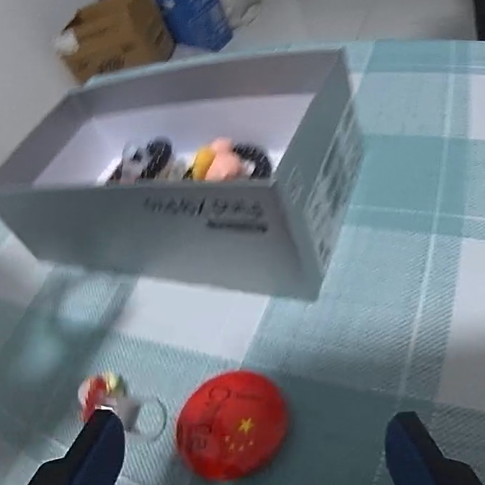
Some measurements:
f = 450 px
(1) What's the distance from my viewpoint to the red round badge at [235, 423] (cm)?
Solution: Approx. 14.9 centimetres
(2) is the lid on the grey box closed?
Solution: No, the grey box is open and you can see small items inside.
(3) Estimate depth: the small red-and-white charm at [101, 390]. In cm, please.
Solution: Approx. 17.4 centimetres
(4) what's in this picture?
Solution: A grey open box with small colorful items inside sits on a checked tablecloth, with a red round badge and a small trinket with a metal ring in front of it, between two dark gripper tips.
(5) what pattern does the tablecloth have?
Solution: teal and white checks
